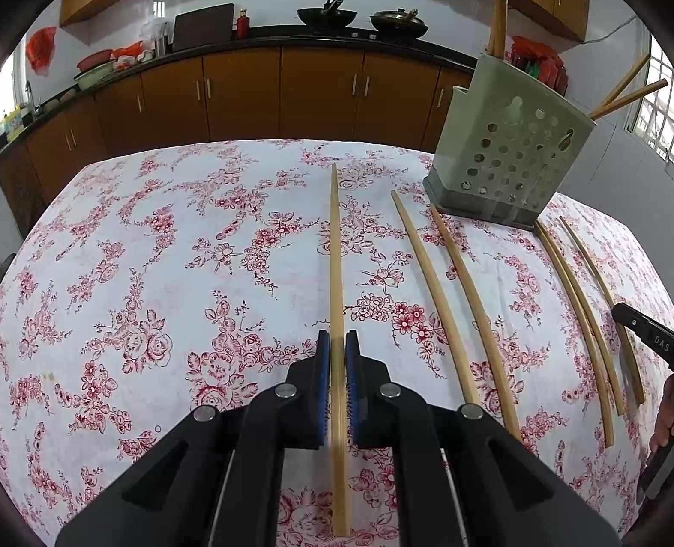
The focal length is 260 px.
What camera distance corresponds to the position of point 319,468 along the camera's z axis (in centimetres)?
9.0

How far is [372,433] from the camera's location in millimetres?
62

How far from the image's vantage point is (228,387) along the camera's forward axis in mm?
109

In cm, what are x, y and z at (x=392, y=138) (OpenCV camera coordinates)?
(29.1, -70.6, 123.4)

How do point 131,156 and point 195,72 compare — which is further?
point 195,72

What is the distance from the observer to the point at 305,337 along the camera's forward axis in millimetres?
131

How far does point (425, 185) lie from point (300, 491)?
25.5 centimetres

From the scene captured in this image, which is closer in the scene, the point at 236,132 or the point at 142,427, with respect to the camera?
the point at 142,427

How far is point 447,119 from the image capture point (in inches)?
7.29

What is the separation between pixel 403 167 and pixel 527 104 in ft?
0.48

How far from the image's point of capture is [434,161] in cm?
22.0

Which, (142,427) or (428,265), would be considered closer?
(142,427)

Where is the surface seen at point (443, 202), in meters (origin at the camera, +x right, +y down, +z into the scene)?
(0.093, -0.062, 0.212)

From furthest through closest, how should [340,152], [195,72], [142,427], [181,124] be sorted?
[181,124] > [195,72] > [340,152] > [142,427]

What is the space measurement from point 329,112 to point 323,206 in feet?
3.83

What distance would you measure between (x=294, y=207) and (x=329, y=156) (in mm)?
92

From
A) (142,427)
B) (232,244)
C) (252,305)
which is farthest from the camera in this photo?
(232,244)

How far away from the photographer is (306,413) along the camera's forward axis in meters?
0.07

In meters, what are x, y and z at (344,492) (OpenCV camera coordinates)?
(0.003, 0.093, 0.083)

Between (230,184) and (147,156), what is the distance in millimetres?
166

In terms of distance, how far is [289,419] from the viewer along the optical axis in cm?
6.6

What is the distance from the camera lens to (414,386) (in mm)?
118

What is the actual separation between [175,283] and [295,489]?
0.13 m
